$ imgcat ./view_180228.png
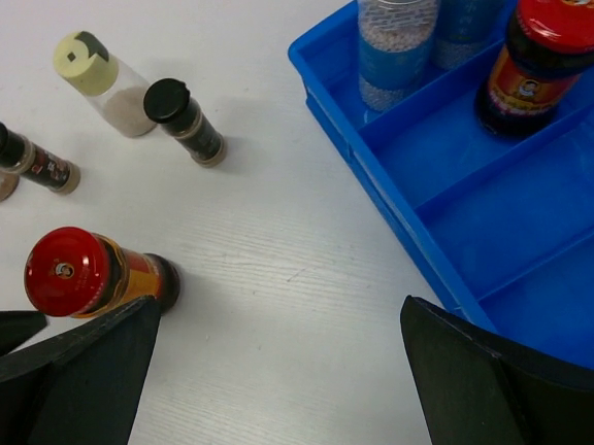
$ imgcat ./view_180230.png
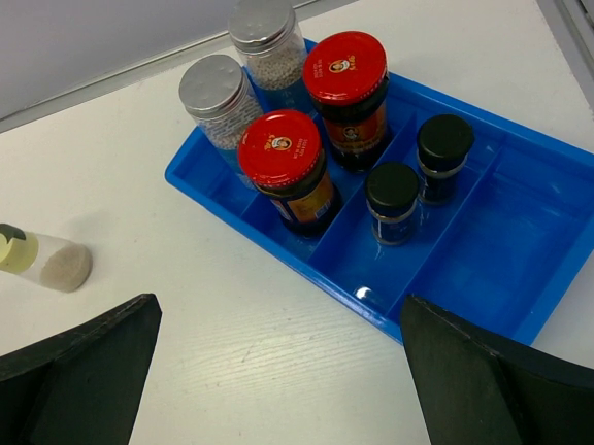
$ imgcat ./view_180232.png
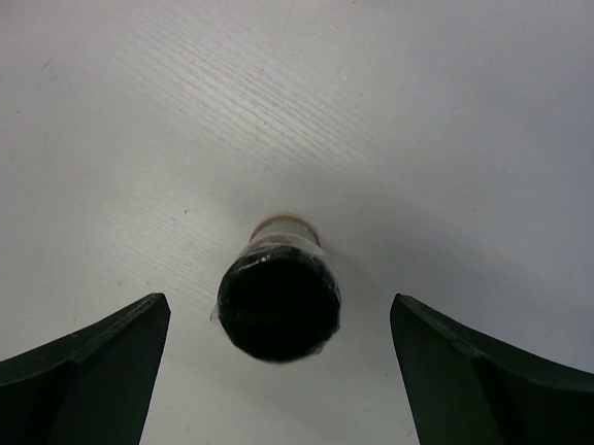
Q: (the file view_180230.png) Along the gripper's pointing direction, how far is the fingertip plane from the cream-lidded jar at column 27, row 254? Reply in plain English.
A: Moving straight along its axis, the tool tip reaches the level of the cream-lidded jar at column 27, row 254 after 187mm.
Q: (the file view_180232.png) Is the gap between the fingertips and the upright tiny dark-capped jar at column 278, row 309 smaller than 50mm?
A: Yep
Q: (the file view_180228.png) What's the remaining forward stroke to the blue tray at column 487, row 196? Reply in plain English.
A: Looking down the gripper's axis, the fingertips are behind the blue tray at column 487, row 196 by 188mm.
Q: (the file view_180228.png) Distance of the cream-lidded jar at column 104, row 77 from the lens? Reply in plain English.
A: The z-distance from the camera to the cream-lidded jar at column 104, row 77 is 370mm.
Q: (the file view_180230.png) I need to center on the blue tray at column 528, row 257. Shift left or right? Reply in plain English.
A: Measured against the claw, the blue tray at column 528, row 257 lies right.
